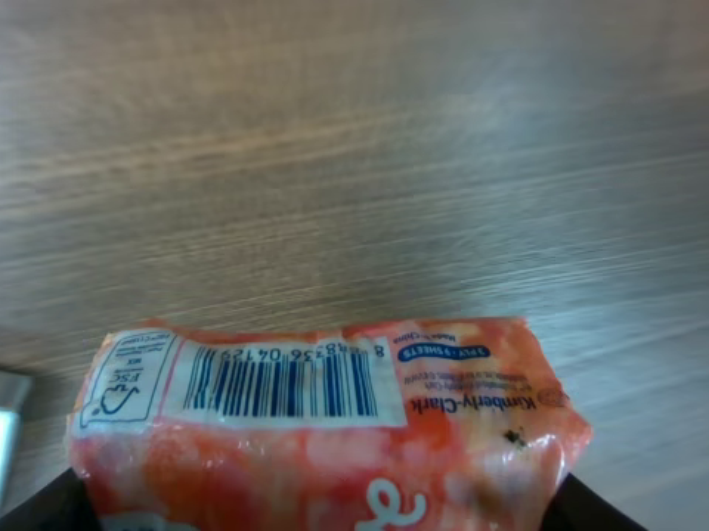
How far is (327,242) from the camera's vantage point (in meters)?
0.189

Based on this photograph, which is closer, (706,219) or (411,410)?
(411,410)

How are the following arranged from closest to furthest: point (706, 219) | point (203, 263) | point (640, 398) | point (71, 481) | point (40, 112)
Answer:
point (71, 481)
point (40, 112)
point (203, 263)
point (706, 219)
point (640, 398)

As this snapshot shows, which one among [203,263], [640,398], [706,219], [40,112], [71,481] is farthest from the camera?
[640,398]

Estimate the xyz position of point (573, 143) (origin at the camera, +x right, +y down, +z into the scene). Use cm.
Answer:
(9.1, -5.1, 20.7)

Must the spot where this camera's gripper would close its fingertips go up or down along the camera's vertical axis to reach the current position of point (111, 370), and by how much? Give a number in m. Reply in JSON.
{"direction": "up", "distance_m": 0.018}

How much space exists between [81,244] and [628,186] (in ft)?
0.750

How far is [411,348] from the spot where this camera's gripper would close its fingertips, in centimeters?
3.6

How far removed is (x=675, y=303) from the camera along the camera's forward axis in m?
0.259

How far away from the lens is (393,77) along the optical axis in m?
0.174

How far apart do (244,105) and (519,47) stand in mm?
106

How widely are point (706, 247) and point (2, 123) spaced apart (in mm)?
309

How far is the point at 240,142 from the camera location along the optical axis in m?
0.166

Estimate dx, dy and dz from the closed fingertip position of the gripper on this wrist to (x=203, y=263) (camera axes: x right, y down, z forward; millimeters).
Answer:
(-49, -35, 82)

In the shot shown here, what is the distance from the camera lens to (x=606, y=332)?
0.827 feet

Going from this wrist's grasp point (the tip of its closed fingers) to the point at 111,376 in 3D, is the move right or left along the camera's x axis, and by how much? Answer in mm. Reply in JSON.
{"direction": "left", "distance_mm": 27}

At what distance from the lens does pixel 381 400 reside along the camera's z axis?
64 millimetres

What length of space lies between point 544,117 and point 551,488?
170 mm

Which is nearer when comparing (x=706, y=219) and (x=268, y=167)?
(x=268, y=167)

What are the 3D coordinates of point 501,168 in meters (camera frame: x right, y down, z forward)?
(0.059, -0.040, 0.201)

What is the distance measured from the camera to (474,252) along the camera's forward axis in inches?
8.32

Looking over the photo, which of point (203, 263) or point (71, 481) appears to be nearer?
point (71, 481)

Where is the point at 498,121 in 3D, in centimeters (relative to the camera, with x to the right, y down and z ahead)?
(5.6, -5.7, 19.3)

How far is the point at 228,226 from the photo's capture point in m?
0.175

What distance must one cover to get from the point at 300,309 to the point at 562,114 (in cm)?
13.3

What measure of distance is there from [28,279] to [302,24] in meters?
0.129

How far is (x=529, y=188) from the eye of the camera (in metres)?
0.208
